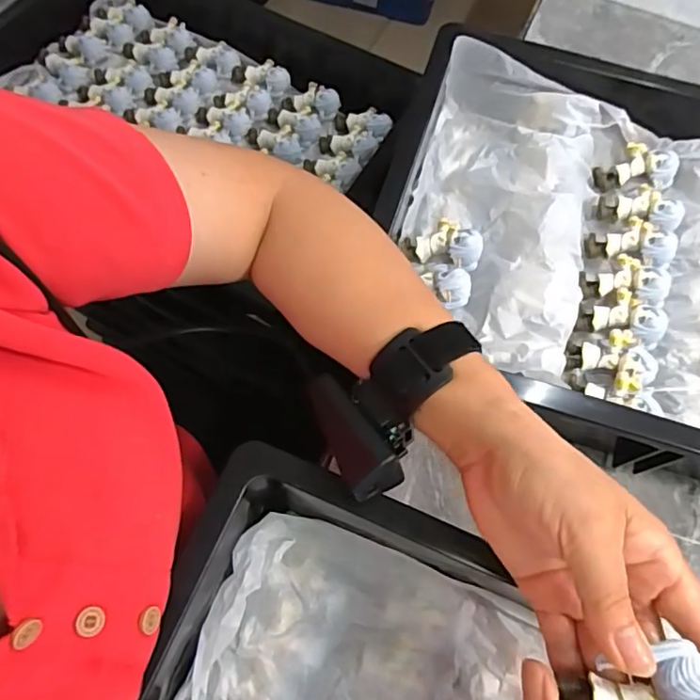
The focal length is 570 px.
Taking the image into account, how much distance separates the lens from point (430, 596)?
33.6 centimetres

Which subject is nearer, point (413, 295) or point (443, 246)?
point (413, 295)

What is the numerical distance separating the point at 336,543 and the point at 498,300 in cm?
19.1

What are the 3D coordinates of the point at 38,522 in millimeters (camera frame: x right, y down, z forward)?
(-121, 67, 220)

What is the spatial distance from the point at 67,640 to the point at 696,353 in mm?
396

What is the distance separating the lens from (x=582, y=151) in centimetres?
44.9

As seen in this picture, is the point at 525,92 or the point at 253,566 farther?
the point at 525,92

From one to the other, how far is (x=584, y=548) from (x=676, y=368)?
22.2 centimetres

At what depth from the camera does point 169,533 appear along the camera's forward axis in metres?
0.27

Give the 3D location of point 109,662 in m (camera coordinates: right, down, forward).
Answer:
(-0.099, 0.128, 0.233)

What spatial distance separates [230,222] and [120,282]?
6.3 cm

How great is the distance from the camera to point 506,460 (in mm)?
242

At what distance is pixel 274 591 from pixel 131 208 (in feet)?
0.75

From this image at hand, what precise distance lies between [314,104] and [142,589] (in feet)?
1.69

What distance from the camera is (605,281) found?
0.41m

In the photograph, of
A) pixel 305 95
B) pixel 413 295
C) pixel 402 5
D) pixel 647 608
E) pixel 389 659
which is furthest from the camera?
pixel 402 5

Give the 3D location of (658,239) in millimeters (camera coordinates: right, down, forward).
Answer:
(219, -78, 404)

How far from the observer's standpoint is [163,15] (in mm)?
690

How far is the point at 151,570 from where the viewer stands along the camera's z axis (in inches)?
10.00

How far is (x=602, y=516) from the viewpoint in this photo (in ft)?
0.71

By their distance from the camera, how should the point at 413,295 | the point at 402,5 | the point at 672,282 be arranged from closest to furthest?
the point at 413,295
the point at 672,282
the point at 402,5

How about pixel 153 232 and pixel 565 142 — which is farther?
pixel 565 142

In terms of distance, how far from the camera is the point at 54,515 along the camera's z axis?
22.5 cm
